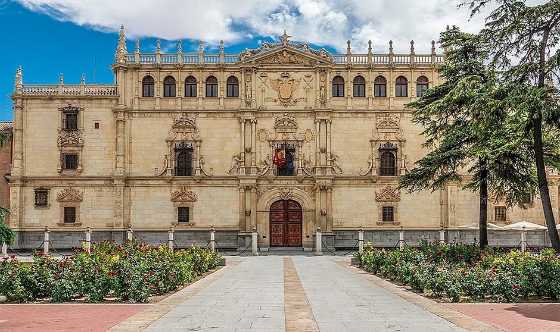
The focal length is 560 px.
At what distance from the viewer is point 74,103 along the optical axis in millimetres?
43625

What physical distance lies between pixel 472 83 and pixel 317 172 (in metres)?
20.3

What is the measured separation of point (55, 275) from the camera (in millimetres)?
16406

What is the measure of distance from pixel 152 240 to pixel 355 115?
18.4 metres

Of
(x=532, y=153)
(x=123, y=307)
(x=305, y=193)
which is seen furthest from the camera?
(x=305, y=193)

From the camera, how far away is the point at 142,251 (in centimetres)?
2102

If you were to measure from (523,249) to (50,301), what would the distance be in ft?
99.1

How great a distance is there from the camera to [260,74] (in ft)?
144

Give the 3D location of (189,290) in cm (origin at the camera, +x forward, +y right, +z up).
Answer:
(1888, -307, -419)

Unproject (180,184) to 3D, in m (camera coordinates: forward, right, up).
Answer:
(43.12, -7.70, -1.40)

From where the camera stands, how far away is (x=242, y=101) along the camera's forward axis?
1715 inches

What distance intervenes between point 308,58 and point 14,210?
83.0 ft

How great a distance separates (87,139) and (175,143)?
22.4 feet

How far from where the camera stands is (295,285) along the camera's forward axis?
20.4 metres

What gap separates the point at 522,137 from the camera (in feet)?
67.5

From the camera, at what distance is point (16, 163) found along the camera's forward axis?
139ft

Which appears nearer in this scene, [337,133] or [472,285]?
[472,285]

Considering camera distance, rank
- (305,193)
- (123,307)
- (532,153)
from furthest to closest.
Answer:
(305,193), (532,153), (123,307)

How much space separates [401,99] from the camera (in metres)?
44.1

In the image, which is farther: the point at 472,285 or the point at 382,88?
the point at 382,88

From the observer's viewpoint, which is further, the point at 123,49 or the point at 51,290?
the point at 123,49

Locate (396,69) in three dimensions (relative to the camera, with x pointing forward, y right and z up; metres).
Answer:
(43.91, 9.15, 7.60)

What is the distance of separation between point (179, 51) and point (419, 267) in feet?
99.6
